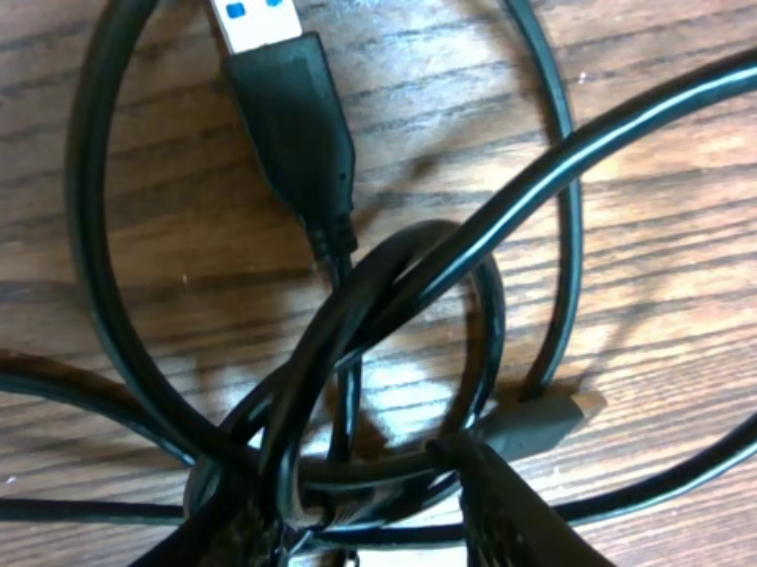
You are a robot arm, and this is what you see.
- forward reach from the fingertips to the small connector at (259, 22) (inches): 0.7
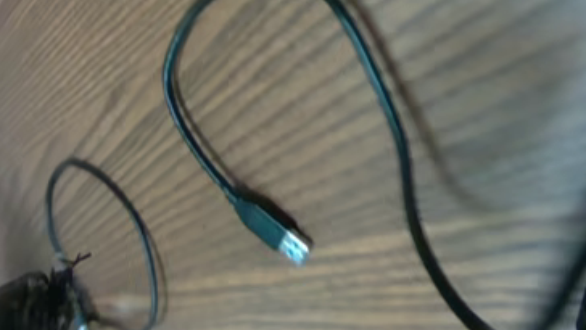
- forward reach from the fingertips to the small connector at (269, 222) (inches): 5.2
